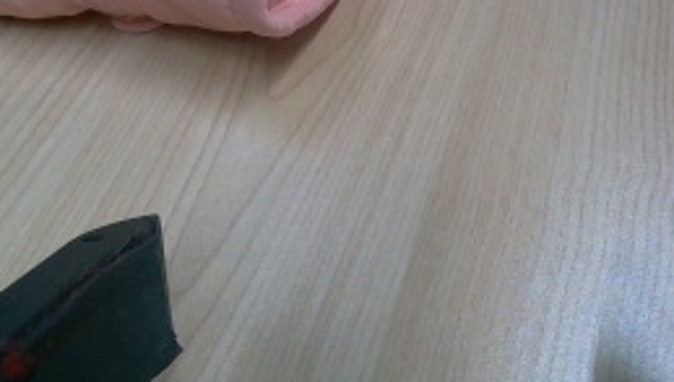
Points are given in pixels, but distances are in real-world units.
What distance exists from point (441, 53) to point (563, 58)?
0.033 m

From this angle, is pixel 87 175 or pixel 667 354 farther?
pixel 87 175

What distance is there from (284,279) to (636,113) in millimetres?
95

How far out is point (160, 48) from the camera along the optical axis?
170mm

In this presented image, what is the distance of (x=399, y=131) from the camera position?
0.466ft

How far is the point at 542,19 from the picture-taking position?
0.523ft

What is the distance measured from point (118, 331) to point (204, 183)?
63 millimetres

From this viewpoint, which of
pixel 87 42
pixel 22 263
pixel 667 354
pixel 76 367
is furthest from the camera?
pixel 87 42

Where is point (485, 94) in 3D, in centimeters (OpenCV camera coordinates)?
(3.9, -2.5, 14.6)

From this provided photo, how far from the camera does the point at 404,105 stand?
14.7 centimetres

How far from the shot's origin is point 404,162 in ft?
0.448

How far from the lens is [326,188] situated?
0.443 feet

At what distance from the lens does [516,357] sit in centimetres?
10.7

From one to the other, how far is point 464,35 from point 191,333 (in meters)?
0.107

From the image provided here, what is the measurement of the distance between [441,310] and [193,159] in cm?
7.2

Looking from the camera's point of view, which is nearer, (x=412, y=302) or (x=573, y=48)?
(x=412, y=302)

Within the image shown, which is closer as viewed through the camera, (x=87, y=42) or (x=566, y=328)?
(x=566, y=328)

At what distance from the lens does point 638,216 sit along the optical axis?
0.121 m

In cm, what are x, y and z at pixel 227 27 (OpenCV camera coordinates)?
(-2.8, -4.3, 15.3)

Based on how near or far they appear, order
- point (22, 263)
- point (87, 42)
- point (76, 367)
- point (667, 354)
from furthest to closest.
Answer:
point (87, 42), point (22, 263), point (667, 354), point (76, 367)

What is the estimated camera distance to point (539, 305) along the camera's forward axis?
0.112m

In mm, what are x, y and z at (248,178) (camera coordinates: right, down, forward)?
(-21, -3, 139)
